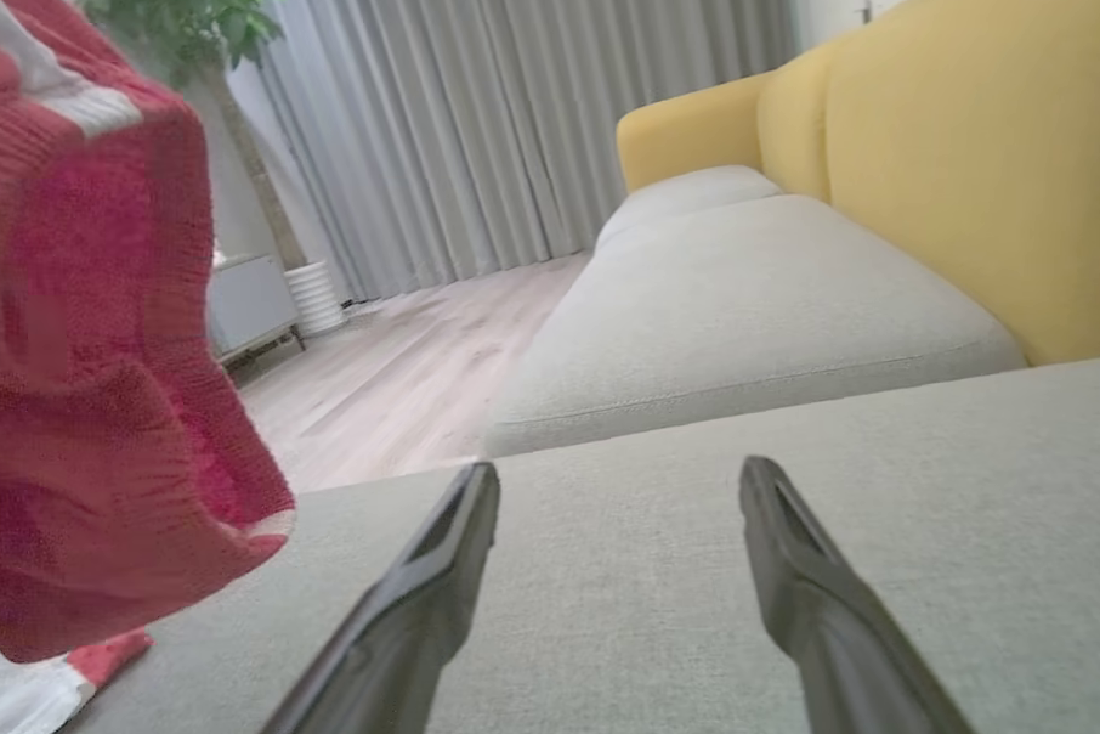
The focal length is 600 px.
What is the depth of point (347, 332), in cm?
308.7
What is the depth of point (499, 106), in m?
3.33
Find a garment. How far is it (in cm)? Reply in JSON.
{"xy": [62, 493], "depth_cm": 13.4}
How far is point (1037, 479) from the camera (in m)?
0.28
